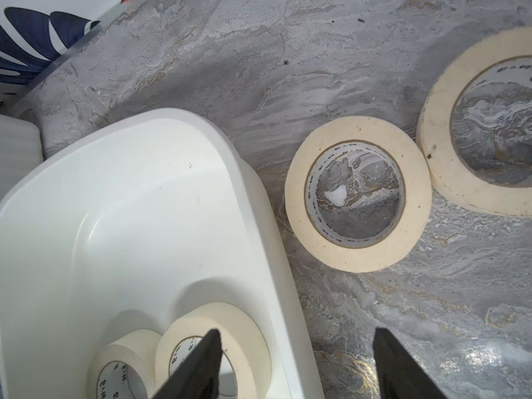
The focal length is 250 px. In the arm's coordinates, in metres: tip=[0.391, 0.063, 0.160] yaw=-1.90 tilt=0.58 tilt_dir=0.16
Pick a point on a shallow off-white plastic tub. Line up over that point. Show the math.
Shallow off-white plastic tub: pixel (109, 200)
Going straight down, the gripper lands at: (343, 275)
Offset right in the image ≈ -0.309 m
Offset up in the image ≈ 0.060 m
Image right, in the arm's axes = (cos(yaw), sin(yaw)) = (cos(-1.90), sin(-1.90)) = (-0.323, -0.946)
Image up, in the arm's axes = (-sin(yaw), cos(yaw)) = (0.946, -0.323)
Move = offset right * image right + offset up * image up = -0.309 * (-0.323, -0.946) + 0.060 * (0.946, -0.323) = (0.157, 0.273) m
New position = tip + move = (0.391, 0.063) + (0.157, 0.273) = (0.548, 0.336) m
Distance to move = sqrt(0.157^2 + 0.273^2) = 0.315 m
Lined up to begin with (within 0.02 m)? 0.315 >= 0.02, so no
